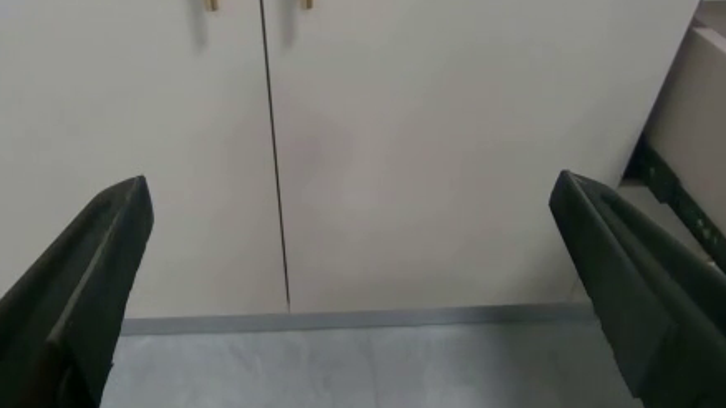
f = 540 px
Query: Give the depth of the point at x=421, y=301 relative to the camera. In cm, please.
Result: 80.3 cm.
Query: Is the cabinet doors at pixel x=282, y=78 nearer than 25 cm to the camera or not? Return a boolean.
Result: False
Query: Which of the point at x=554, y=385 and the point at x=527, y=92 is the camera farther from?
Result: The point at x=554, y=385.
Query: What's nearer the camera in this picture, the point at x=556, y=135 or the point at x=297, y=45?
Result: The point at x=297, y=45.
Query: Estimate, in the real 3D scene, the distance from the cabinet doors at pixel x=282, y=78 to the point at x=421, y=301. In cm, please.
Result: 40.8 cm.
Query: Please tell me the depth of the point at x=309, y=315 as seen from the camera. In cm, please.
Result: 88.9 cm.
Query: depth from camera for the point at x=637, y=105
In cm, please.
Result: 61.1 cm.
